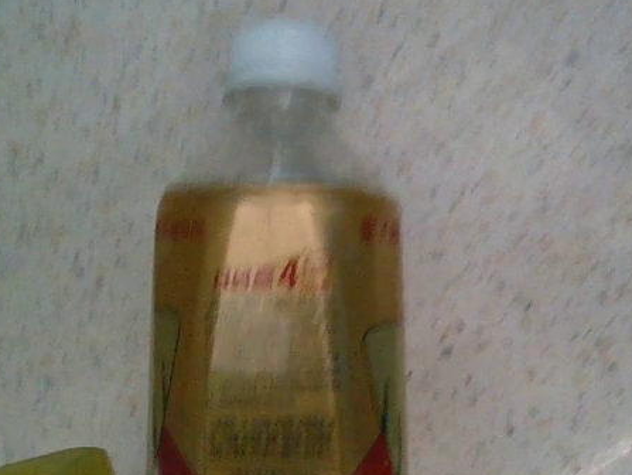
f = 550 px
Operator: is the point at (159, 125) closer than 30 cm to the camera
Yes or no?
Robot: Yes.
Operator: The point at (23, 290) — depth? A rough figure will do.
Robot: 19 cm.
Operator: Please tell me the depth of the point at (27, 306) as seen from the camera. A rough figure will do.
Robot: 19 cm.
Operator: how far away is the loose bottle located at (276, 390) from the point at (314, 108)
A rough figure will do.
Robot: 8 cm.
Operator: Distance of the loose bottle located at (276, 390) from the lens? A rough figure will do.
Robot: 12 cm.
